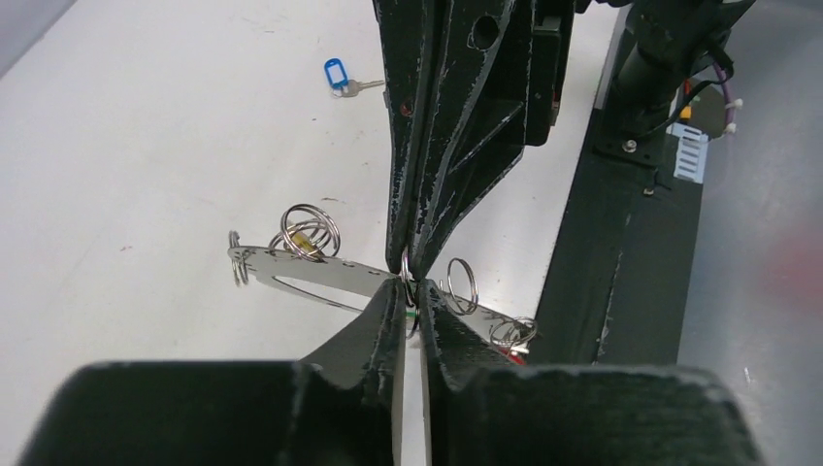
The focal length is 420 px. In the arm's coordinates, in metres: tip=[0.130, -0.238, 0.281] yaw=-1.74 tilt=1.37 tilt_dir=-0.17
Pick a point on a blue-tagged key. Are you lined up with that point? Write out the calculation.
Blue-tagged key: pixel (335, 72)
Where the gripper would land if lowered straight down: (420, 392)
Gap right in the image: about -0.102 m
Gap up in the image: about 0.358 m
Image right, in the arm's axes = (cos(yaw), sin(yaw)) = (cos(-1.74), sin(-1.74)) = (-0.168, -0.986)
Image up, in the arm's axes = (-sin(yaw), cos(yaw)) = (0.986, -0.168)
Move = gap right * image right + gap up * image up = -0.102 * (-0.168, -0.986) + 0.358 * (0.986, -0.168) = (0.370, 0.040) m
Target = tip + move = (0.130, -0.238) + (0.370, 0.040) = (0.500, -0.198) m
Distance to move = sqrt(0.370^2 + 0.040^2) = 0.372 m
Lined up (within 0.02 m)? 0.372 >= 0.02, so no
